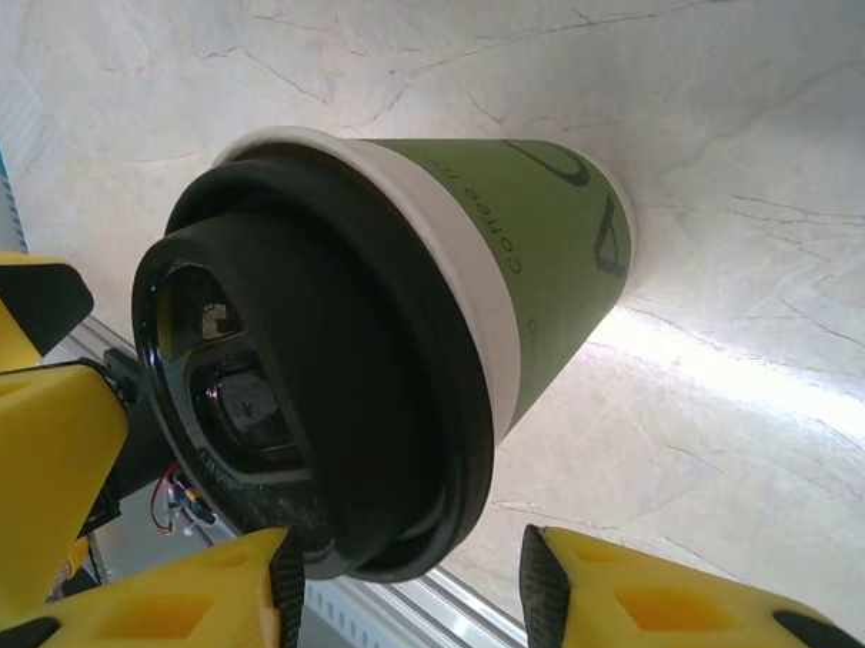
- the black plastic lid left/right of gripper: left
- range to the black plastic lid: 0.080 m
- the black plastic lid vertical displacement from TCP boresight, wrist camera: up: 0.037 m
